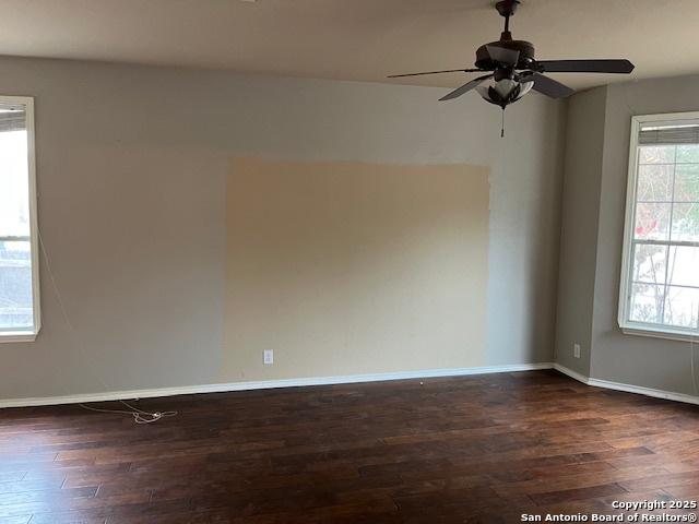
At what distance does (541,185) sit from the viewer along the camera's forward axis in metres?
4.61

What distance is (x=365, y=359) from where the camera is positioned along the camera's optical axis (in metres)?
4.36

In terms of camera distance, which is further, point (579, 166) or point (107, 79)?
point (579, 166)

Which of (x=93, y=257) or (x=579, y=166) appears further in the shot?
(x=579, y=166)

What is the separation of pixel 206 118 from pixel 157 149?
0.44m

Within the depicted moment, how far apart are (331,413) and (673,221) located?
305 centimetres

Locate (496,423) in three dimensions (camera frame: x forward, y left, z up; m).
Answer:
(3.52, -1.03, -1.13)

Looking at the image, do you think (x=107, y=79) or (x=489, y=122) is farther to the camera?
(x=489, y=122)

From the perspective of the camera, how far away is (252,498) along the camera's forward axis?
2557mm

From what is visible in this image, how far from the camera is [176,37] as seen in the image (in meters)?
3.11

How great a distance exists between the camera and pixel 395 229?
4336 millimetres

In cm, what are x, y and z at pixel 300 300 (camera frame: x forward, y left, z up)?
(418, 40, -32)

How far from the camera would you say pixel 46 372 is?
375 centimetres

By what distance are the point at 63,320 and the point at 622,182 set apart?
14.9ft

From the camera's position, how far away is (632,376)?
4160 millimetres

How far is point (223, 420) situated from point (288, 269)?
129 centimetres

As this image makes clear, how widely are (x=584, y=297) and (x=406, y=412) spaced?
1.96 metres

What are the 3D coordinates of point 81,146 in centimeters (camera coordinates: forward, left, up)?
(370, 197, 85)

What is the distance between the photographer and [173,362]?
3979 mm

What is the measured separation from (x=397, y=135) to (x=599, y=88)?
1742mm

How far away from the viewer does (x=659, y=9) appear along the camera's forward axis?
8.52 feet
